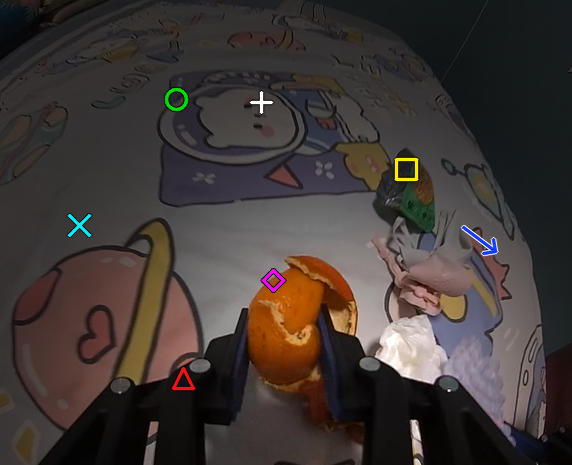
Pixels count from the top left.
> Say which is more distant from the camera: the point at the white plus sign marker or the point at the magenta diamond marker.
point at the white plus sign marker
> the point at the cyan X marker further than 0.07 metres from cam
yes
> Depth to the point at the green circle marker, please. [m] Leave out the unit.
0.28
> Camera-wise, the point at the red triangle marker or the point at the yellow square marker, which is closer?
point at the red triangle marker
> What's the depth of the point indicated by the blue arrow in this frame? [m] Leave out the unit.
0.26
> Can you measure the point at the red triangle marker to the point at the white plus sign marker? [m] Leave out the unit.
0.31
